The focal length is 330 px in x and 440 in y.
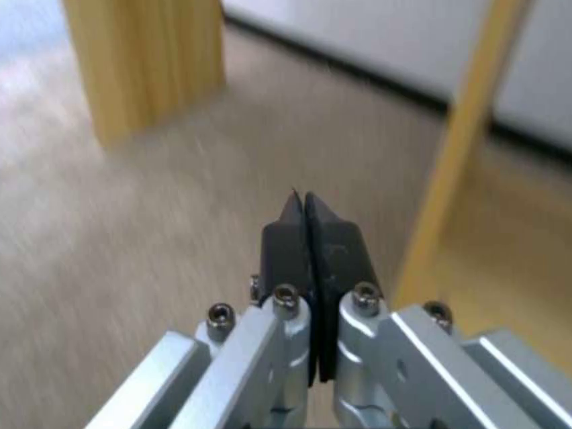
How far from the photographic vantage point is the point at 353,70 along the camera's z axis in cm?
102.1

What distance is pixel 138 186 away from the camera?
0.659 metres

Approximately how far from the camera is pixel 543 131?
0.801 meters

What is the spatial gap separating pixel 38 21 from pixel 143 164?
930 millimetres

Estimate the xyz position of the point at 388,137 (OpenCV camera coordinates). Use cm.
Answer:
(25.4, -14.4, 82.2)

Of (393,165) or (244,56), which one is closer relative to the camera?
(393,165)

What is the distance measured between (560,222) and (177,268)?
604mm

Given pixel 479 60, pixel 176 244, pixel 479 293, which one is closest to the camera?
pixel 479 60

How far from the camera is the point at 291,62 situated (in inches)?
42.44

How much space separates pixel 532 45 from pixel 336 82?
0.475 metres

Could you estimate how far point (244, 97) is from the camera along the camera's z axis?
0.913 meters

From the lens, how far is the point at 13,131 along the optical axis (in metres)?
0.765

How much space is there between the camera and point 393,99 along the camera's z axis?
0.955 meters

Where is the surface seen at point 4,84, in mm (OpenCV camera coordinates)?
(-802, -278, 897)

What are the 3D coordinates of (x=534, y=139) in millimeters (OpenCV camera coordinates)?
(610, -137, 816)

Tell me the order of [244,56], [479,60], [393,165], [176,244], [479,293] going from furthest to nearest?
[244,56], [393,165], [176,244], [479,293], [479,60]

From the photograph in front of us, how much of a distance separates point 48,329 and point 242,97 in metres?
0.630

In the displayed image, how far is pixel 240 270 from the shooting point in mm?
538

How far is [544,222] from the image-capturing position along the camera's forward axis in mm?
509

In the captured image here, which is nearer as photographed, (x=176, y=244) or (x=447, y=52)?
(x=176, y=244)

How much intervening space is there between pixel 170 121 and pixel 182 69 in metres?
0.107

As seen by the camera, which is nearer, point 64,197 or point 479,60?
point 479,60

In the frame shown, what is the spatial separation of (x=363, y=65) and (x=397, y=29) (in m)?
0.126
